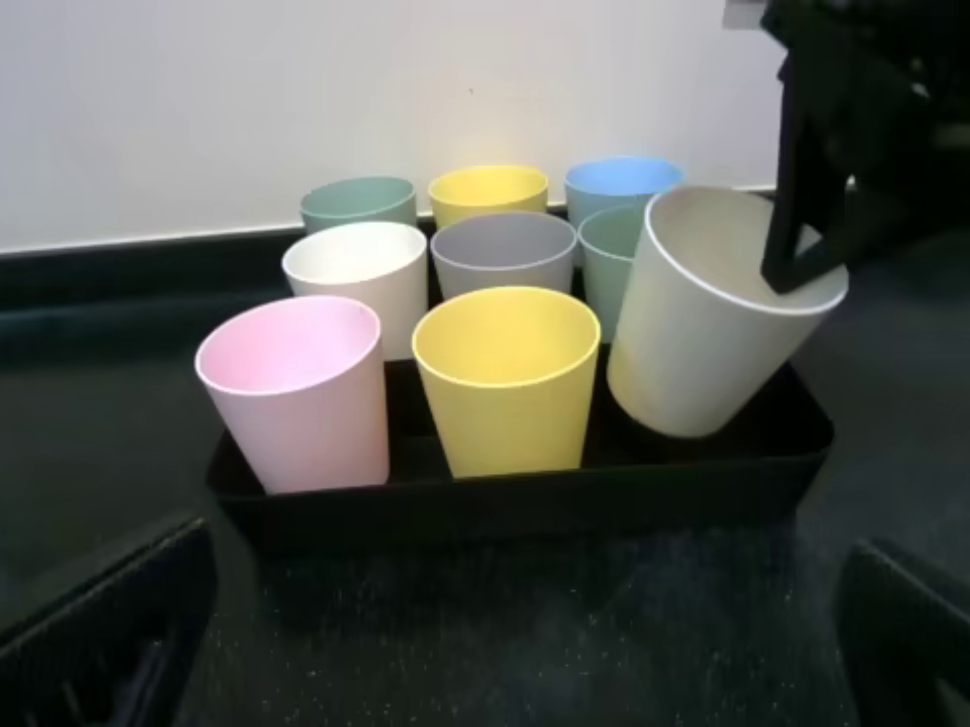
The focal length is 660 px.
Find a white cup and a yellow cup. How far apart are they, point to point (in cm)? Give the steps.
White cup: pixel (714, 330), depth ≈ 22.2 cm
Yellow cup: pixel (508, 340), depth ≈ 28.5 cm
Gap in the image plane ≈ 6.8 cm
Depth gap = 28.5 - 22.2 = 6.3 cm
Total distance = √(gap in the image plane² + depth gap²) = √(6.8² + 6.3²) = 9.3 cm
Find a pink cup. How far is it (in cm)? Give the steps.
Pixel: (292, 356)
Edges: (283, 301), (301, 490)
Size in pixels = √((301 - 283)² + (490 - 301)²) = 190 px
Physical size ≈ 7.9 cm
Depth = focal length · physical size / size in pixels = 660 · 7.9 / 190 = 27.4 cm
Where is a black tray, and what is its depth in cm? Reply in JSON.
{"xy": [655, 481], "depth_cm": 25.6}
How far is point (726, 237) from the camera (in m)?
0.26
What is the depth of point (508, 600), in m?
0.26
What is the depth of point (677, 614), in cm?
24.5
